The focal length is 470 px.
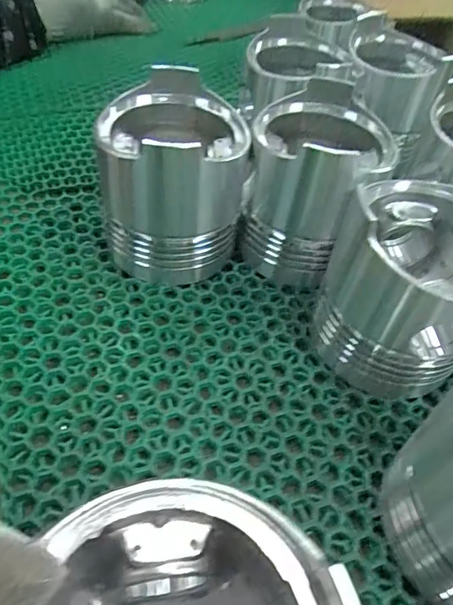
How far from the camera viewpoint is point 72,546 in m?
0.124

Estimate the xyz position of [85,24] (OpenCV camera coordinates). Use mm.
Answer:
(-150, -295, 501)

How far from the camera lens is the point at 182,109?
0.284 meters

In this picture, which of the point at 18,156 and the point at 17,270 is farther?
the point at 18,156

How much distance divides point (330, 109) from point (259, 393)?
0.179 metres

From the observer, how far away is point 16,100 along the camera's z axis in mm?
411

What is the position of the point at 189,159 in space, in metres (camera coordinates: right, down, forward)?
(-0.018, -0.070, 0.231)

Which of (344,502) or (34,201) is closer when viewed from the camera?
(344,502)

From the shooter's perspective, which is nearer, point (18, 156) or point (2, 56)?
point (18, 156)

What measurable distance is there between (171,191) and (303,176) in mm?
74

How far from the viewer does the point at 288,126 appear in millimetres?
293

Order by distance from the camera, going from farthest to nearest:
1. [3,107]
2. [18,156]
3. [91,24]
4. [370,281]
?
[91,24] > [3,107] > [18,156] > [370,281]

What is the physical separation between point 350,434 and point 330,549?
56mm

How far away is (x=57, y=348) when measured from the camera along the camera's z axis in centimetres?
25.7

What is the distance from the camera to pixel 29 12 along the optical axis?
446 millimetres

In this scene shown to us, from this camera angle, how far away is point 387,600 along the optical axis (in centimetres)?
19.3

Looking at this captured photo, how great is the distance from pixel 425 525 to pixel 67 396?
6.92 inches

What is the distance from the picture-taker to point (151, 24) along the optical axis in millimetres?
546

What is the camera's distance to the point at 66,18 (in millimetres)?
482

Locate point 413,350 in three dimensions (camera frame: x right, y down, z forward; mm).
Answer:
(89, 23, 225)

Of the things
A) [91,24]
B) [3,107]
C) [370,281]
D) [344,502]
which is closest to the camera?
[344,502]

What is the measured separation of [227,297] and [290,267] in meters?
0.045

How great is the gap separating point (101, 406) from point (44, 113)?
283 millimetres
